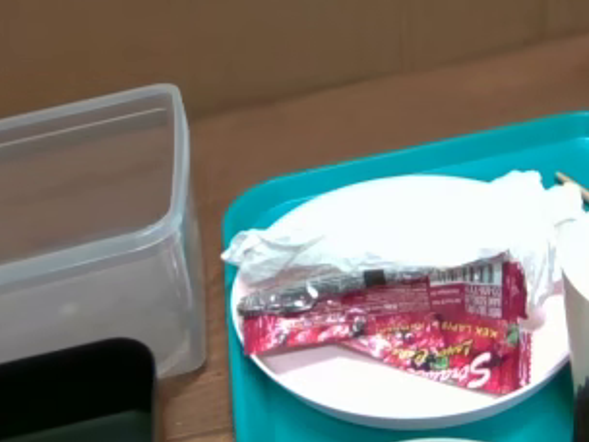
distance from camera to the spot at pixel [322, 435] in cm?
Answer:
28.8 cm
distance from camera to the spot at pixel [394, 111] in cm?
Answer:
55.0 cm
distance from camera to the spot at pixel [239, 171] in cm?
Answer:
50.5 cm
distance from camera to the spot at pixel [423, 216] in cm?
Answer:
32.0 cm
distance from camera to the spot at pixel [309, 280] in cm?
Answer:
30.6 cm
distance from camera to the spot at pixel [526, 276] in cm?
Answer:
29.1 cm
Tell me the distance from the viewpoint to the spot at pixel [312, 390]. Use cm.
Answer:
30.1 cm
What is the direct line distance between the spot at pixel [309, 280] and the spot at pixel [322, 435] in cm?
Answer:
7.0 cm
